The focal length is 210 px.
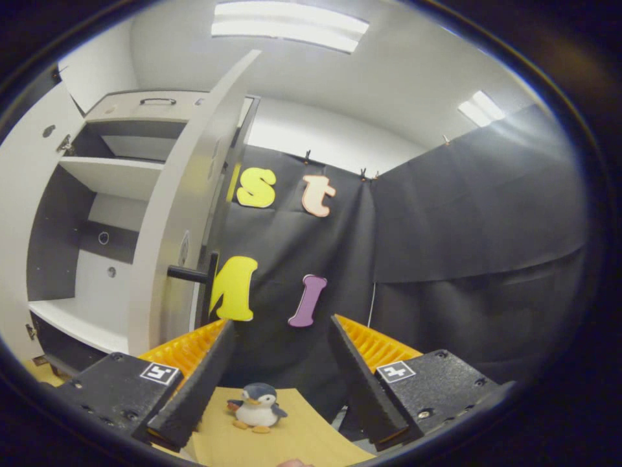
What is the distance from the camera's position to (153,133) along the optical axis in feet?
1.174

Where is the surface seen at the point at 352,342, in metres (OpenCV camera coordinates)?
(0.028, 0.072, 0.106)

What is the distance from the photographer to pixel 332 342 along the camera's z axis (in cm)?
13.0

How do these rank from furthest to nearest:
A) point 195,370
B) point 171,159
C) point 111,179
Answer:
point 111,179 → point 171,159 → point 195,370

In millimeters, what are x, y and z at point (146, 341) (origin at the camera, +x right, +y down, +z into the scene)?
(-86, 68, 71)

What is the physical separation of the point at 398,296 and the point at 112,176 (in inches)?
43.25

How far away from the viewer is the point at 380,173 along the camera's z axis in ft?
3.828

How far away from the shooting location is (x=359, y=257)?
3.167ft

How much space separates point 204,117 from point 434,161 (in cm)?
94.0

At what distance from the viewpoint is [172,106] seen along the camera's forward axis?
0.324 meters

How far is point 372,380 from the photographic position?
2.66 inches

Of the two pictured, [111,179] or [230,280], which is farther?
[230,280]

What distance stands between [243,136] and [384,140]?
145.8 cm

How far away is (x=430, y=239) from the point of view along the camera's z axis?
0.751 metres

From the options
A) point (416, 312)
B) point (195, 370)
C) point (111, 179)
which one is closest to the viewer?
point (195, 370)

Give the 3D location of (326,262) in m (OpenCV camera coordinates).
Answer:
(0.072, 0.148, 0.938)

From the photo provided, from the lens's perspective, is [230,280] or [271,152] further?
[271,152]

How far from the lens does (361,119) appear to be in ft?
5.159

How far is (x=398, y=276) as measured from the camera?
2.770 feet

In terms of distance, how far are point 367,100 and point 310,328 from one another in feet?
6.149

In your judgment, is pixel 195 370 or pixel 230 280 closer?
pixel 195 370

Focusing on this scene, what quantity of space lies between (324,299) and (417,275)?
0.435 metres

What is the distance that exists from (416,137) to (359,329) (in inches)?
85.38
